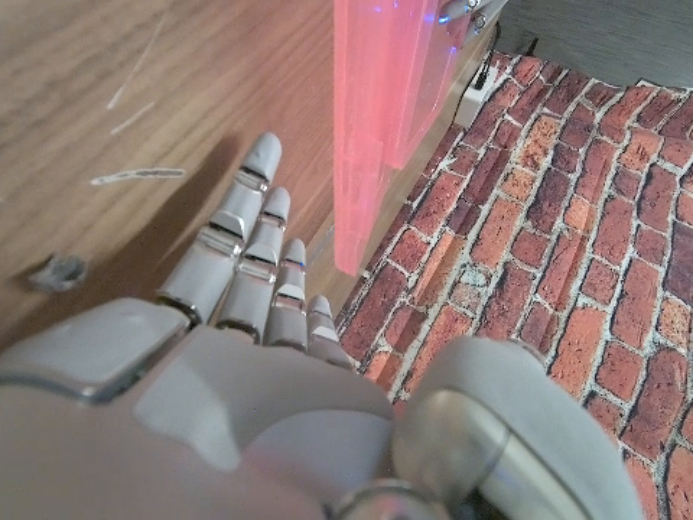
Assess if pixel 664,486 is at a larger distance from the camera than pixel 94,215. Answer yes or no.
Yes
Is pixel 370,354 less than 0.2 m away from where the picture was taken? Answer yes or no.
No
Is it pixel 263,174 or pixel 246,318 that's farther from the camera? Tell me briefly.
Pixel 263,174 is farther.
